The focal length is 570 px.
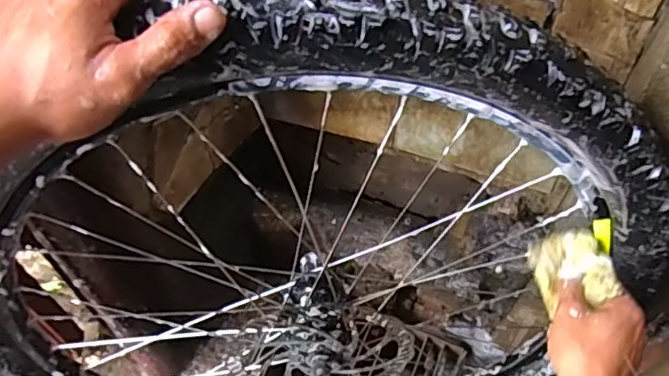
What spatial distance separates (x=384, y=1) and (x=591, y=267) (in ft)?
1.02

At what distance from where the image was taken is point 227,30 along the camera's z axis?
322mm

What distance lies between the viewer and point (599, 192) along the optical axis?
0.45 meters

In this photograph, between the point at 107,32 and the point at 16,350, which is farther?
the point at 16,350

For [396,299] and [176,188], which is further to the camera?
[396,299]

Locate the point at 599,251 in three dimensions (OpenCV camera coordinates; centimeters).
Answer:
(23.7, 5.6, 49.6)

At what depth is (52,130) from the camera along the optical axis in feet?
1.02

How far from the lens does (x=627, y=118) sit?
0.38m

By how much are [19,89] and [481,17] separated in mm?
253

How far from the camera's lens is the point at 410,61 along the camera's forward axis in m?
0.34

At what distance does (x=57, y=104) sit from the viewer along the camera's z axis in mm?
304

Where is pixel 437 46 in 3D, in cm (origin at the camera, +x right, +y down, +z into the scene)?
(6.0, -8.2, 33.1)

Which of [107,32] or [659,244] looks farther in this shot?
[659,244]

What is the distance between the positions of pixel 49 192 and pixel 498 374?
52.9cm

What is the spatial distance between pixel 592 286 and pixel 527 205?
8.37 inches

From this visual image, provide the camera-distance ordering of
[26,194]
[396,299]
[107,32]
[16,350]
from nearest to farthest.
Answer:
[107,32] → [26,194] → [16,350] → [396,299]

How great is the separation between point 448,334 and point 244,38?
0.69 meters

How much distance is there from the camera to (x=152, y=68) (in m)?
0.31

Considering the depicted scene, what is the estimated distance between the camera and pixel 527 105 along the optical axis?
1.212ft

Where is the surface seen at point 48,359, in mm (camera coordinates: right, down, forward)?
(-282, 171, 584)

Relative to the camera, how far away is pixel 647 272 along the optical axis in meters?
0.51

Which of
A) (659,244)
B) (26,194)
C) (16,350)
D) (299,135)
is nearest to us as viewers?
(26,194)

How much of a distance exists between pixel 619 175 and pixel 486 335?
1.729 ft
